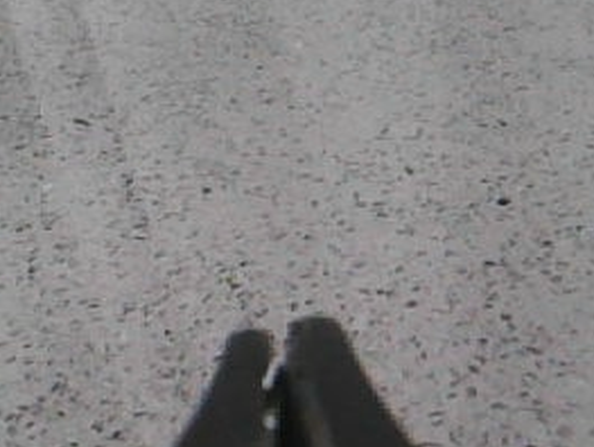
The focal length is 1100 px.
In this picture, how far from the camera is pixel <68, 123>? I need it in metres. Digits only. -> 0.341
What's the camera depth reading for pixel <125, 213>? I need it in metres. Digits only. -> 0.295
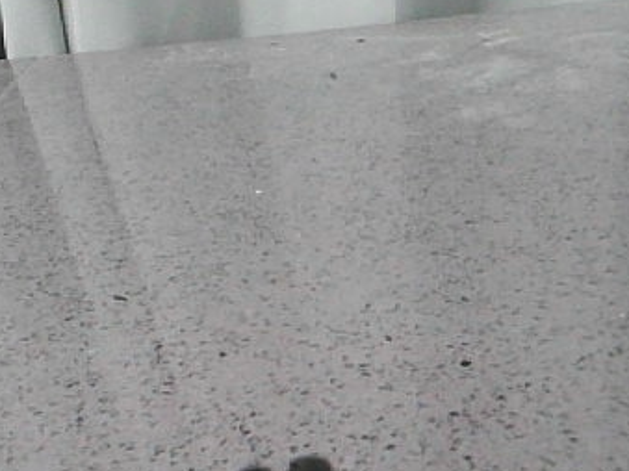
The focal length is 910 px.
In this picture, how far from the camera is pixel <579, 412>? I need it in metres. Digits only. -> 0.253
What's the camera depth reading for pixel <190, 80>? I need it in metres. Digits only. -> 0.601
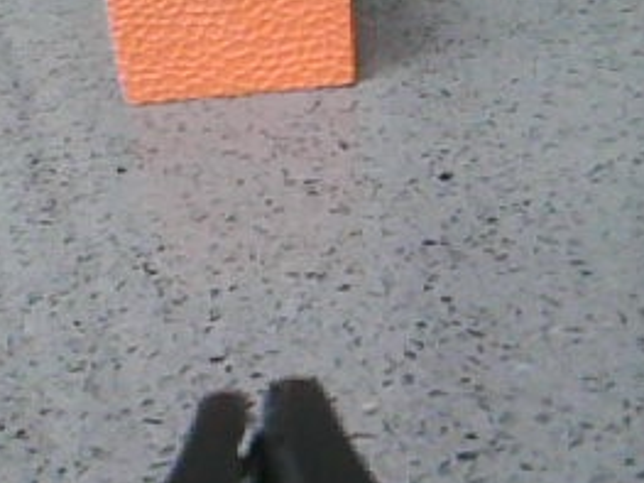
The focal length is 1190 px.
In this picture, how far from the camera is pixel <498, 50>? I need it in metres. Digits only. -> 0.324
What's the camera depth reading for pixel <615, 415>? I need it in metres. Digits only. -> 0.215
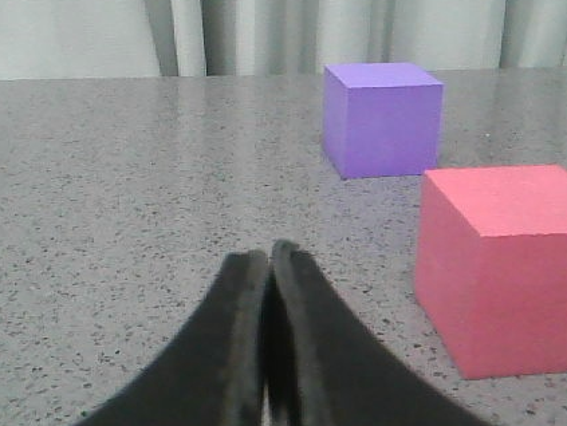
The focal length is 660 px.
In this picture, how far from the camera is pixel <389, 264>? I need it in metres. Digits only. -> 0.328
What's the camera depth reading for pixel <333, 314>? I need it in metres. Digits only. -> 0.099
